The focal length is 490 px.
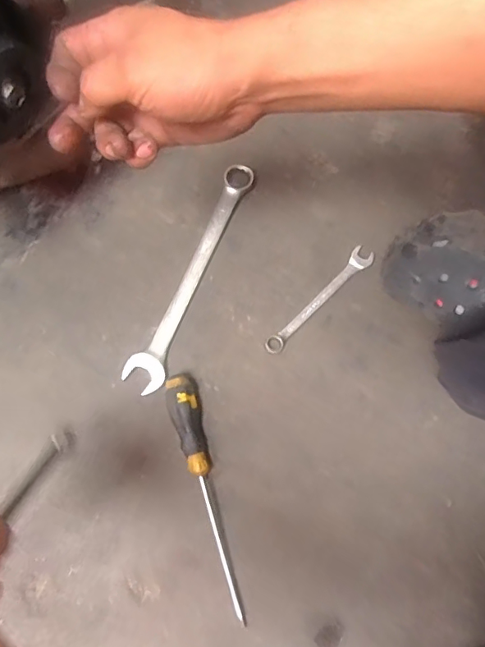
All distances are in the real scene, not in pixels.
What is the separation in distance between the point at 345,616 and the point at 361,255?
14.73 inches

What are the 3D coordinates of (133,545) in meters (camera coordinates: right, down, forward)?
(-0.113, 0.228, 0.505)

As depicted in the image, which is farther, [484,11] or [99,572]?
[99,572]

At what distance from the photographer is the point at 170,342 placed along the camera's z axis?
1.786 ft

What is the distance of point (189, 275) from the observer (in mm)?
563

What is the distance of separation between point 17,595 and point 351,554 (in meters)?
0.340

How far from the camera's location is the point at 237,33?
0.867 feet

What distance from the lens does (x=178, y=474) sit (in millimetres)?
522

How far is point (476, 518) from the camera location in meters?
0.514

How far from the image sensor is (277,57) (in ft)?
0.878

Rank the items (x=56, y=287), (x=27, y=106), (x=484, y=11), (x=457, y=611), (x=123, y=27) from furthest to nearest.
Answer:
1. (x=56, y=287)
2. (x=457, y=611)
3. (x=27, y=106)
4. (x=123, y=27)
5. (x=484, y=11)

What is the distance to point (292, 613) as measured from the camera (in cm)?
49.2

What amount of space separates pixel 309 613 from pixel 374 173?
1.581 feet

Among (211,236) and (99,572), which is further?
(211,236)

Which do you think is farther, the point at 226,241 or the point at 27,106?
the point at 226,241

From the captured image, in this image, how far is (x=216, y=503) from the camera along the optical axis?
0.511m

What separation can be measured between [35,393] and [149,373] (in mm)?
125

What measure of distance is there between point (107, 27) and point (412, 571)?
0.534 metres

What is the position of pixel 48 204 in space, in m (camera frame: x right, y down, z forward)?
(-0.228, -0.140, 0.576)

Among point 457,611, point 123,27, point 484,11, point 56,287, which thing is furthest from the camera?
point 56,287

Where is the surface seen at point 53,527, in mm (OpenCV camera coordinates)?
(-197, 212, 508)

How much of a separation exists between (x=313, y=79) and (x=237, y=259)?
0.306 m

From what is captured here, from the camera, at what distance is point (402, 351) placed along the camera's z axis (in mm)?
543
